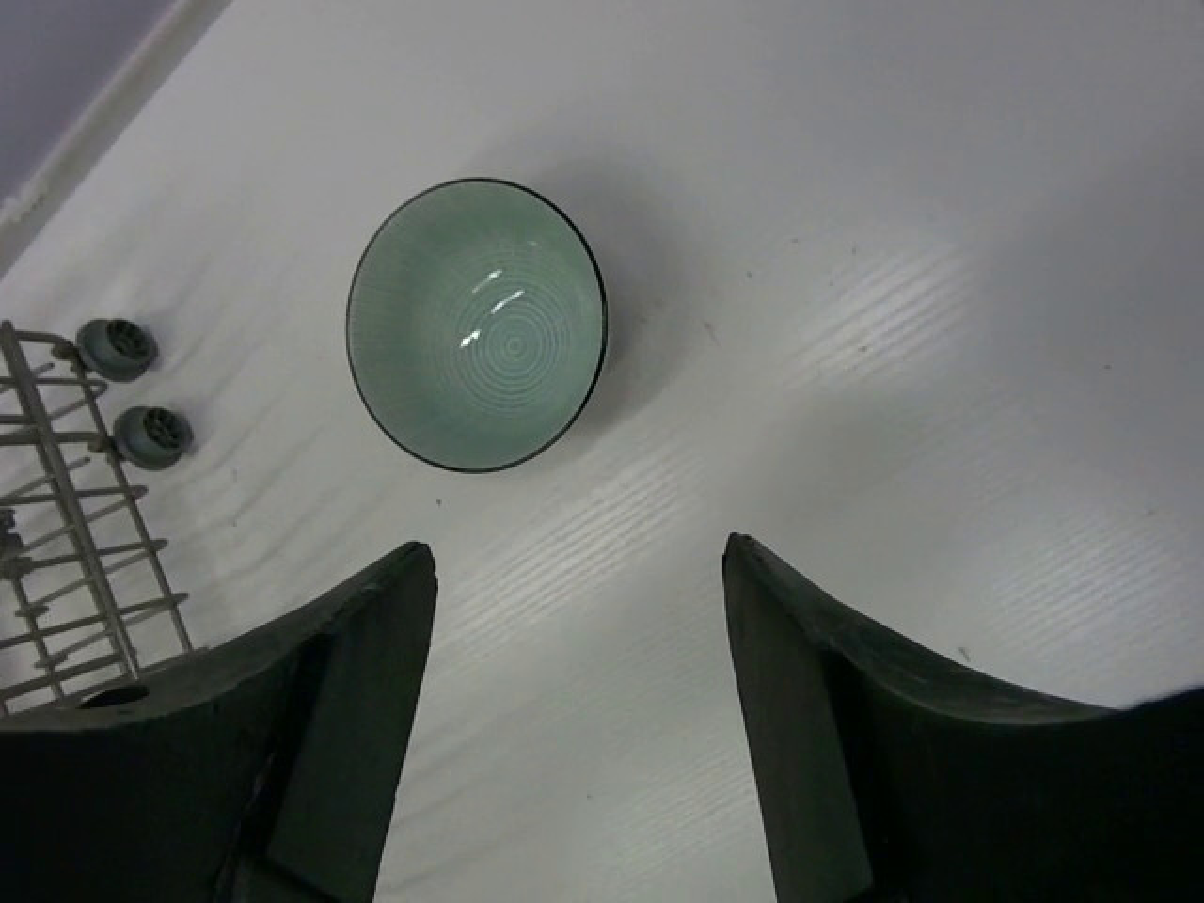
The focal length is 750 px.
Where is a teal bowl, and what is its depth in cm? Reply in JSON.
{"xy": [478, 296], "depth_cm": 32.4}
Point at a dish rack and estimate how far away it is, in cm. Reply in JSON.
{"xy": [78, 544], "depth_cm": 39.3}
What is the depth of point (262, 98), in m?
0.372
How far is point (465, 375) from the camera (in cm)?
33.0
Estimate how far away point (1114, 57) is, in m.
0.263
